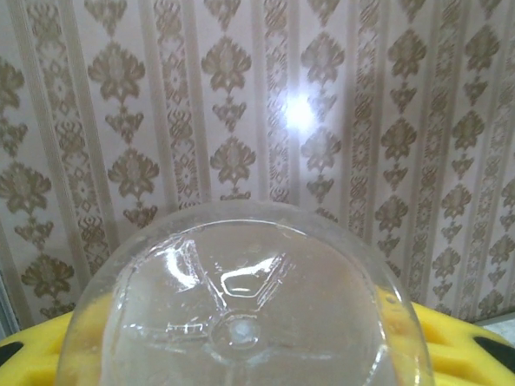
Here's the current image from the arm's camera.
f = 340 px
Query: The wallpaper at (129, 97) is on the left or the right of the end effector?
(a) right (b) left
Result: b
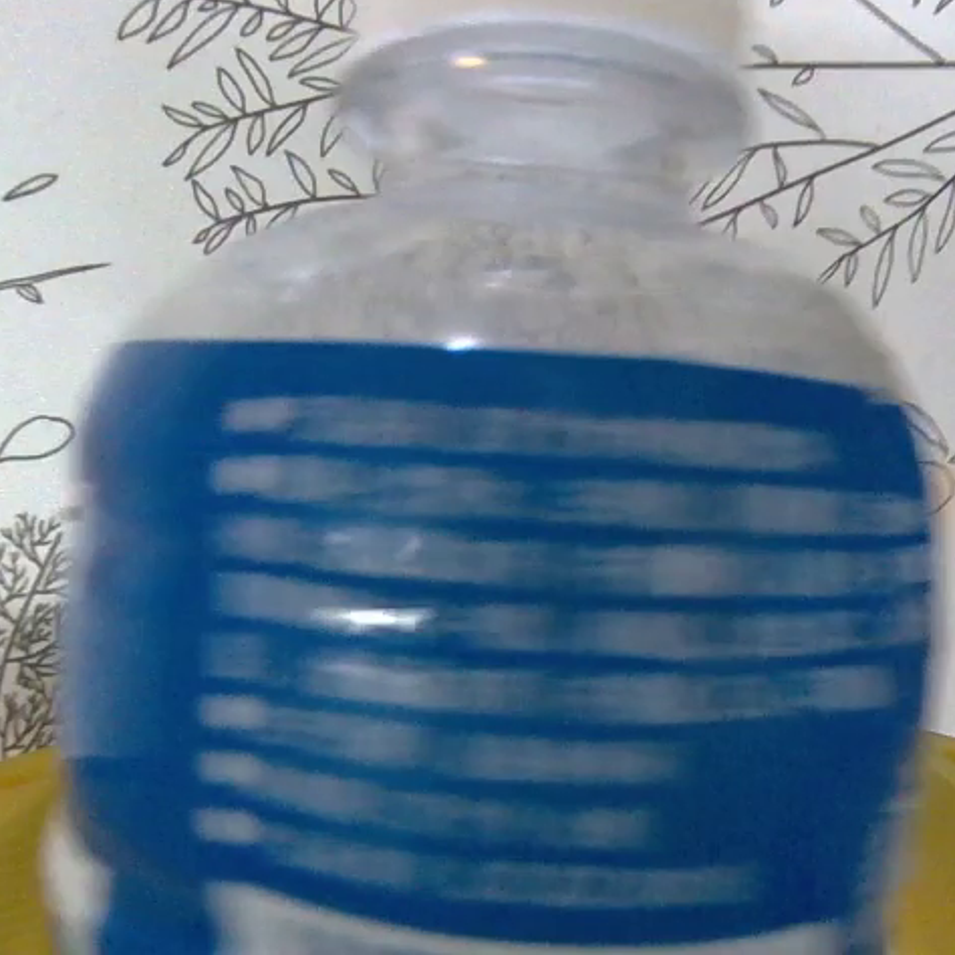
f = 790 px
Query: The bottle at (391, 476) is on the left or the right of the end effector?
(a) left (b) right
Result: a
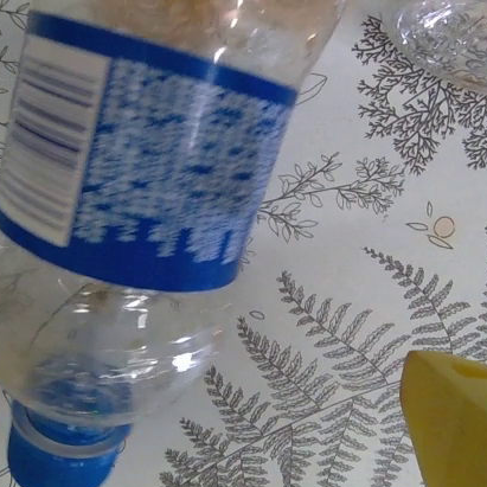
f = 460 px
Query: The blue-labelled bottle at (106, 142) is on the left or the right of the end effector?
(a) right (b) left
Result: b
